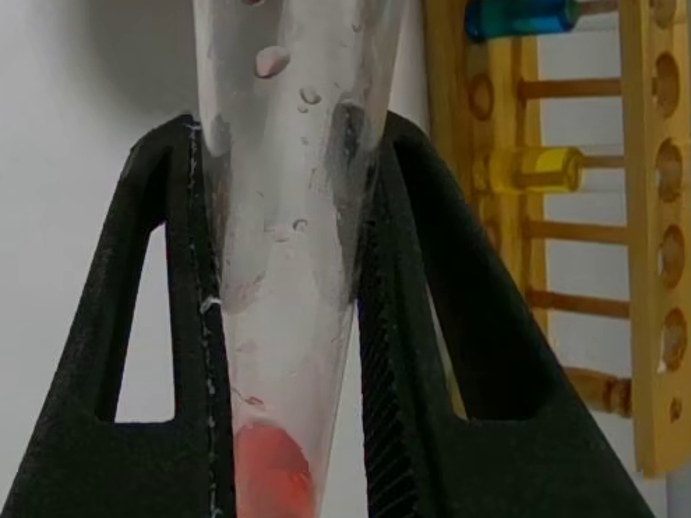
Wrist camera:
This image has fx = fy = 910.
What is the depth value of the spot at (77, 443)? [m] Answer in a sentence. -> As far as I can tell, the spot at (77, 443) is 0.089 metres from the camera.
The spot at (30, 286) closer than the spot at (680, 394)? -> yes
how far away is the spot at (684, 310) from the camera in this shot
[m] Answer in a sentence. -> The distance from the camera to the spot at (684, 310) is 0.344 metres.
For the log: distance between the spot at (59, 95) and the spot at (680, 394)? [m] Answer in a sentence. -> The estimated distance from the spot at (680, 394) to the spot at (59, 95) is 0.239 metres.
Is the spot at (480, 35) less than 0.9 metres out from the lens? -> yes
